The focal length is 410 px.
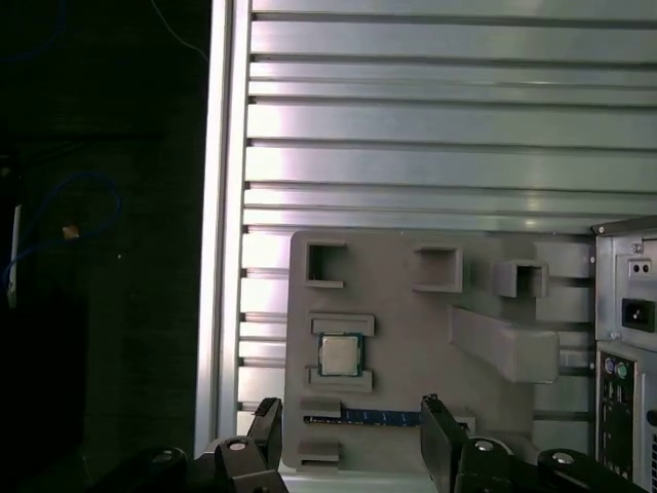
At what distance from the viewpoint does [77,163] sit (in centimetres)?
127.2

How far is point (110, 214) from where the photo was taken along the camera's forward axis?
126.4 centimetres

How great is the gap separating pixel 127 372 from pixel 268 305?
1.083 metres

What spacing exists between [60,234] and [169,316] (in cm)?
43.5

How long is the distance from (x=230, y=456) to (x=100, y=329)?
1.346 m

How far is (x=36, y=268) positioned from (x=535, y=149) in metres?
1.417

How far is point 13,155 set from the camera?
3.684 feet

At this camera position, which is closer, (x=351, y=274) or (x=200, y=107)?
(x=351, y=274)

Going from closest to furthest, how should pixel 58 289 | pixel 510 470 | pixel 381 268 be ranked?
pixel 510 470
pixel 381 268
pixel 58 289

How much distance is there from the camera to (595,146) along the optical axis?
0.370 m

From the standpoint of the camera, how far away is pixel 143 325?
1.244 meters

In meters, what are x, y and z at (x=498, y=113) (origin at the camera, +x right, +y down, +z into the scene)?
(0.157, -0.128, 0.373)

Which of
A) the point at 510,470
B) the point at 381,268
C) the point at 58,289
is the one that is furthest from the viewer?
the point at 58,289

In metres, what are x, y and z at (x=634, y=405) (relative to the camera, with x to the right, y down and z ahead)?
(0.233, 0.117, 0.306)

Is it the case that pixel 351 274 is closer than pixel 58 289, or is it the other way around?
pixel 351 274

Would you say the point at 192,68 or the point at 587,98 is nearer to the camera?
the point at 587,98

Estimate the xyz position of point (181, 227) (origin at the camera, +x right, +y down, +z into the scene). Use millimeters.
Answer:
(-459, -74, 1260)

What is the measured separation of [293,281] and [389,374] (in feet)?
0.387

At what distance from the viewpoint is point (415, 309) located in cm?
35.9

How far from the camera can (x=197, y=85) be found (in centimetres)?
128.1

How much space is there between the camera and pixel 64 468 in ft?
4.021

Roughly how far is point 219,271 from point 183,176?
0.995m

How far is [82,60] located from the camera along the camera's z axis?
1.295 m
